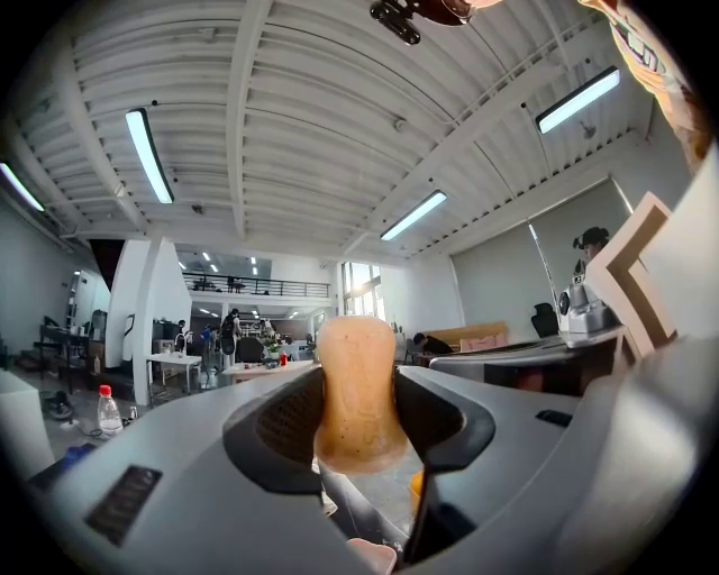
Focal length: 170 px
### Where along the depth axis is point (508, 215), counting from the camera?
249.4 centimeters.

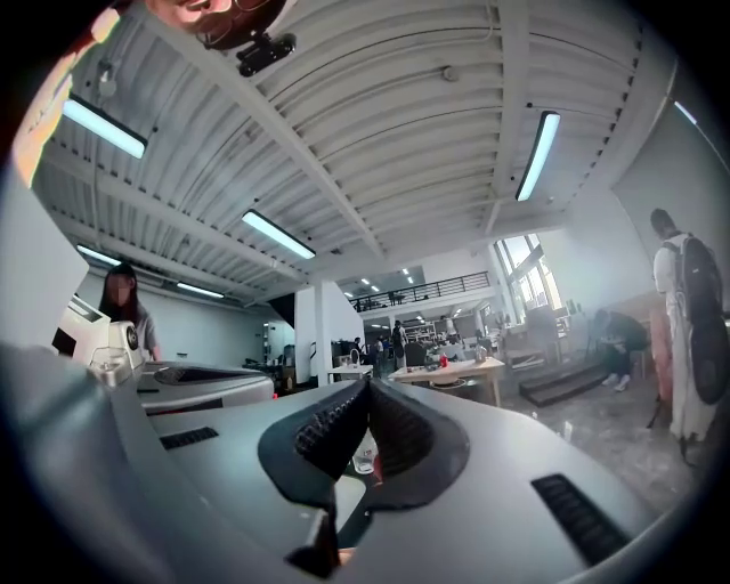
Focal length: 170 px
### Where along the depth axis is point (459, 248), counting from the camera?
295.4 centimeters.

